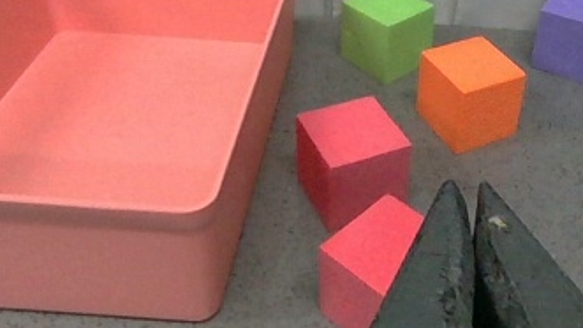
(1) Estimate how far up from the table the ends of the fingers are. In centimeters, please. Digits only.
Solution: 27.5
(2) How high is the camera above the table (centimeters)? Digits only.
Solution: 34.5
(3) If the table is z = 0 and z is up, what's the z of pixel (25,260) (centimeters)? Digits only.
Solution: 5.2
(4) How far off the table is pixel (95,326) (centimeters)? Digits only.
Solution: 0.0
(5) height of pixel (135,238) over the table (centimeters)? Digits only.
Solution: 7.7
